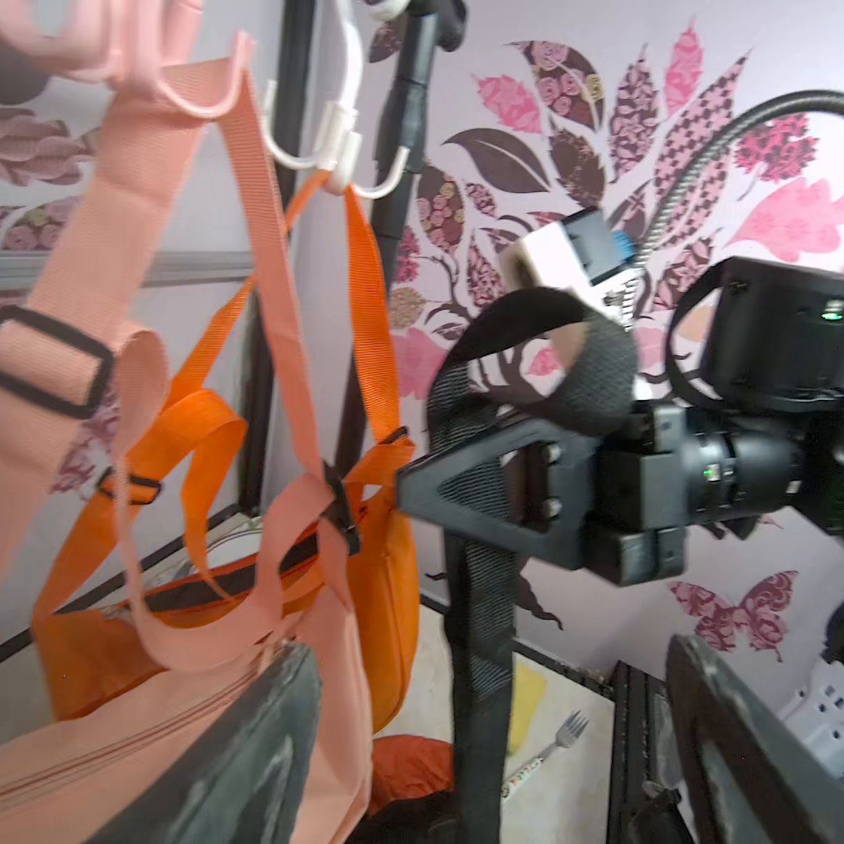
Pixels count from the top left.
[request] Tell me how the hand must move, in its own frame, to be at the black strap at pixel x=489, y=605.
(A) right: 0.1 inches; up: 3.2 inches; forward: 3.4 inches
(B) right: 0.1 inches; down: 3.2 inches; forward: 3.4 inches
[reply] (B)
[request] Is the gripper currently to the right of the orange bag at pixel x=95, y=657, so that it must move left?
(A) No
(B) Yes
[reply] (B)
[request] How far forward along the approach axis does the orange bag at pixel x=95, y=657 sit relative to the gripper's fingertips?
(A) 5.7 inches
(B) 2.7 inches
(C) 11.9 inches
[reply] (A)
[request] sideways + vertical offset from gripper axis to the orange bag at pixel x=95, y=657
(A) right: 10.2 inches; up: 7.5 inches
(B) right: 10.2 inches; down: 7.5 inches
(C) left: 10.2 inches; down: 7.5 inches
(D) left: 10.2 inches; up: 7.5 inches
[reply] (C)
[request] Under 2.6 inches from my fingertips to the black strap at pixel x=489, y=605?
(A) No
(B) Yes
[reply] (A)
